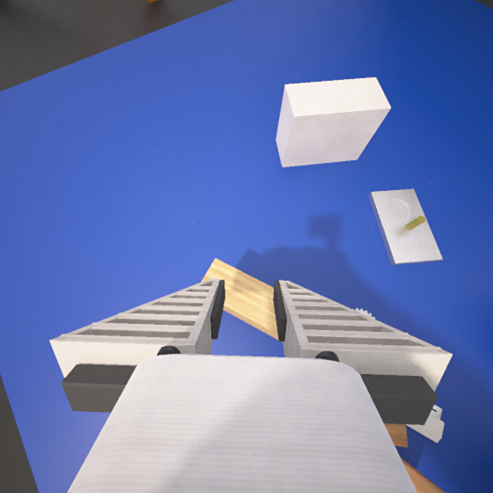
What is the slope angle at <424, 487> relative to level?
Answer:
approximately 0°
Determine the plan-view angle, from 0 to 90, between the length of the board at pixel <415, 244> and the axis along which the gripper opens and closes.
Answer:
approximately 83°
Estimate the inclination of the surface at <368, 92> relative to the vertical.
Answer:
approximately 90°
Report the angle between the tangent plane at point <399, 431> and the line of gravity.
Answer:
approximately 90°
